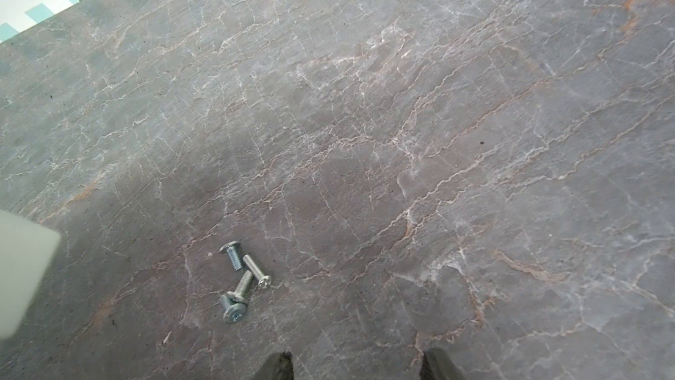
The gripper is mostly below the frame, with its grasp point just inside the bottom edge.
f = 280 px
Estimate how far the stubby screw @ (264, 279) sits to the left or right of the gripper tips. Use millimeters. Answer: 52 millimeters to the left or so.
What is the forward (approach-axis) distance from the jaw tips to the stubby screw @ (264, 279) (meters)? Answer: It's 0.063 meters.
